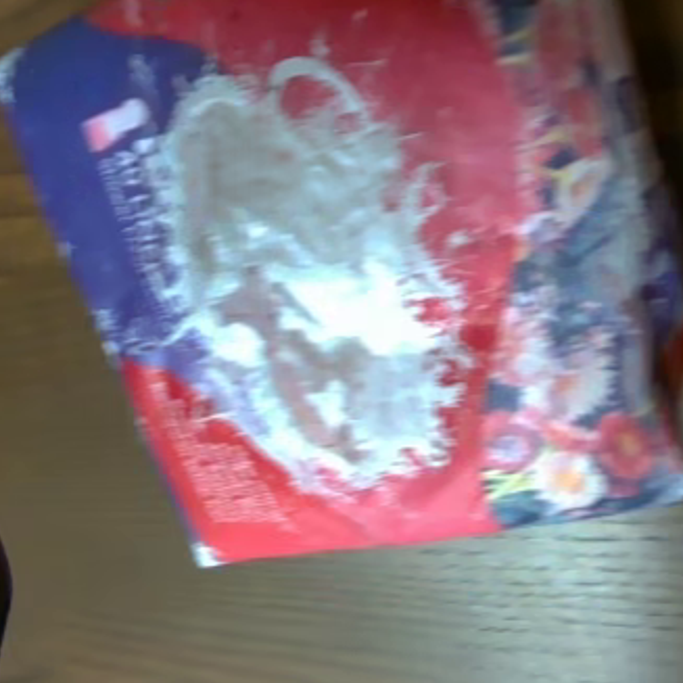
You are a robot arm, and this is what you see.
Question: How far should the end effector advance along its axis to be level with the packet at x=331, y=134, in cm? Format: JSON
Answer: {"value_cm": 4.8}

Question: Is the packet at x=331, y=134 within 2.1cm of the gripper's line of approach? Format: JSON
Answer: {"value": false}

